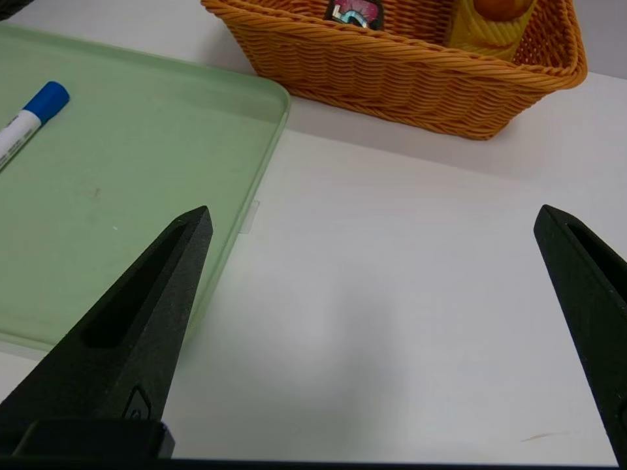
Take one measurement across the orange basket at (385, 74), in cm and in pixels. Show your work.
Actual size ~ 26.0 cm
Opposite edges: (255, 69), (586, 69)
Size in pixels = 586 - 255 = 331 px
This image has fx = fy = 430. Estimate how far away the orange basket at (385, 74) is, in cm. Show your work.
Depth = focal length * actual size / size in pixels = 430 * 26.0 / 331 = 33.8 cm
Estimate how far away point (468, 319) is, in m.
0.270
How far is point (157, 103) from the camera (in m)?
0.357
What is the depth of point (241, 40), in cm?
33.6
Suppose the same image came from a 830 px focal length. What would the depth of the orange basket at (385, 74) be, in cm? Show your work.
Depth = focal length * actual size / size in pixels = 830 * 26.0 / 331 = 65.2 cm
